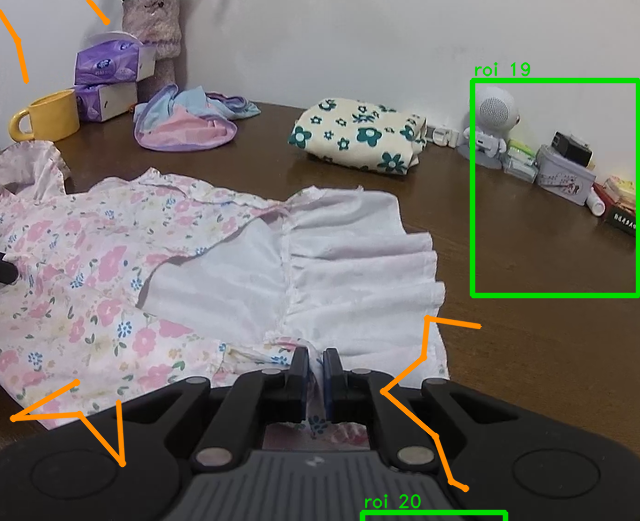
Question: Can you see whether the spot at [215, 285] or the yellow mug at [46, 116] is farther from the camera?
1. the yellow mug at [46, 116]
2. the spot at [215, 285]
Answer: 1

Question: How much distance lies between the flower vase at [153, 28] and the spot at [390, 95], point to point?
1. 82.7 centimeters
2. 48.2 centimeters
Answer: 2

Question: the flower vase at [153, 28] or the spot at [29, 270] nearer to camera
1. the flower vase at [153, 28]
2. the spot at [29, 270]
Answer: 2

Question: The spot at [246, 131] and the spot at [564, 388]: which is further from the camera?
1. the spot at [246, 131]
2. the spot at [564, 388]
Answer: 1

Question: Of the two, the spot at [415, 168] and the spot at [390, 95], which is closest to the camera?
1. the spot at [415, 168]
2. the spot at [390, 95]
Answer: 1

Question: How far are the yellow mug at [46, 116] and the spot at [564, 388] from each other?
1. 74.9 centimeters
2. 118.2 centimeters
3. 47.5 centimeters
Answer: 1

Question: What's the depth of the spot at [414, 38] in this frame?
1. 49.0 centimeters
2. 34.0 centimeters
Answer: 1

